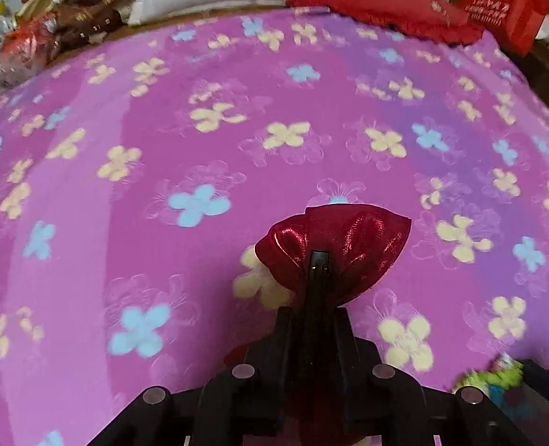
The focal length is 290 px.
In this image, the depth of the surface at (350, 235) is roughly 0.12 meters.
The surface at (364, 10) and the surface at (205, 124) sit about 0.43 meters from each other.
From the viewpoint of this photo, the surface at (321, 370) is 0.10 meters away.
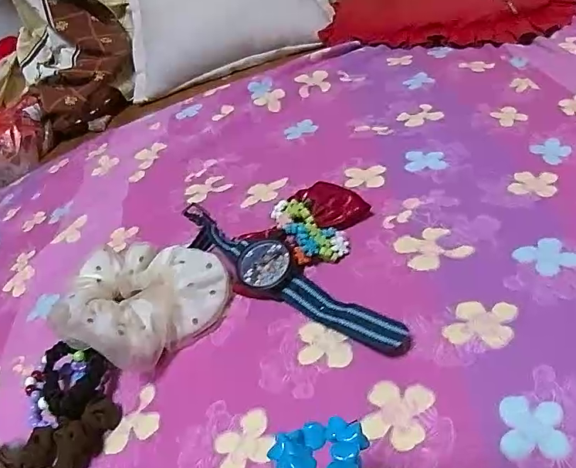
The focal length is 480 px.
In this image, the depth of the surface at (39, 411) is roughly 0.30 meters.
The surface at (414, 465) and the surface at (39, 411) sit about 0.27 meters from each other.
From the viewpoint of this photo, the surface at (329, 252) is 0.32 meters away.
